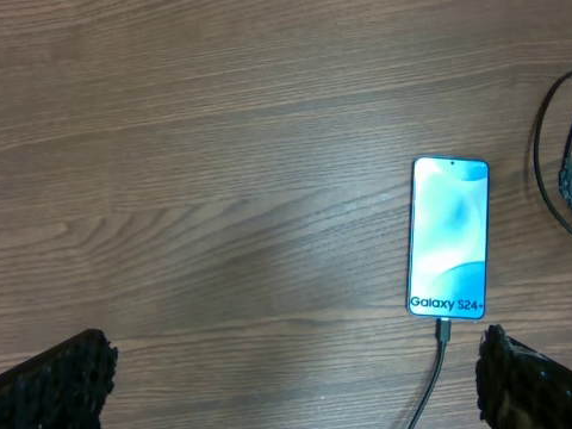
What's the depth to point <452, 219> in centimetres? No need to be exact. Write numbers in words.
Thirty-eight centimetres
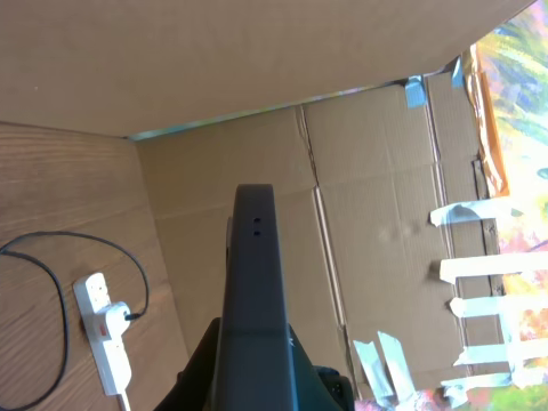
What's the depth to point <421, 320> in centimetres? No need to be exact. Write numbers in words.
Ninety-nine centimetres
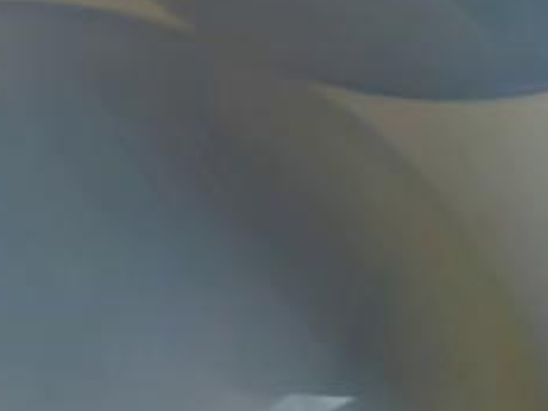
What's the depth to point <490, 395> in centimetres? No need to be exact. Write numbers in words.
Eight centimetres
